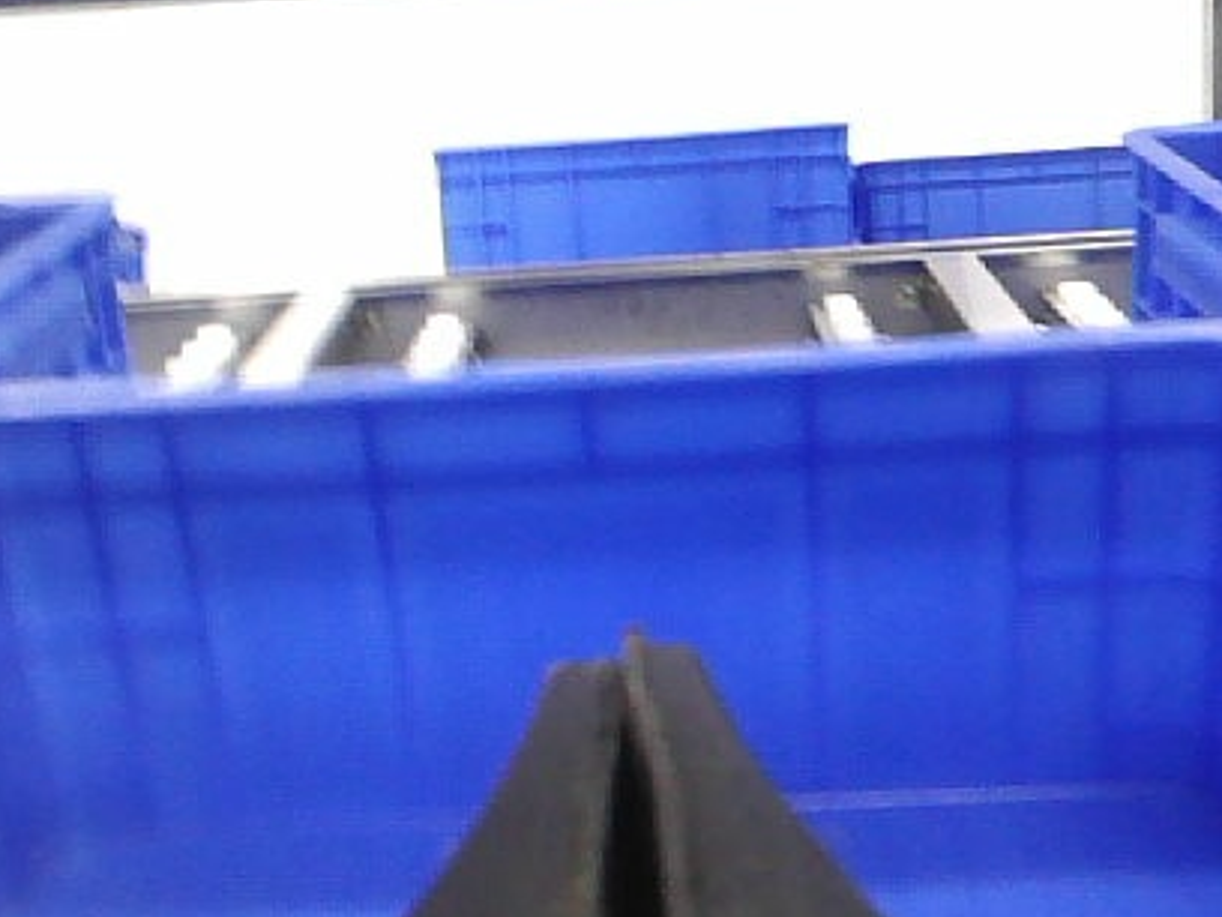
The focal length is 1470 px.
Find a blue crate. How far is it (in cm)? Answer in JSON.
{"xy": [735, 187], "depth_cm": 153.1}
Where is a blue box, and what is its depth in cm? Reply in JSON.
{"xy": [1028, 193], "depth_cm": 185.8}
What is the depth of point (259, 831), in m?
0.513
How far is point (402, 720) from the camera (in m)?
0.501
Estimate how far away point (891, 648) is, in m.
0.487
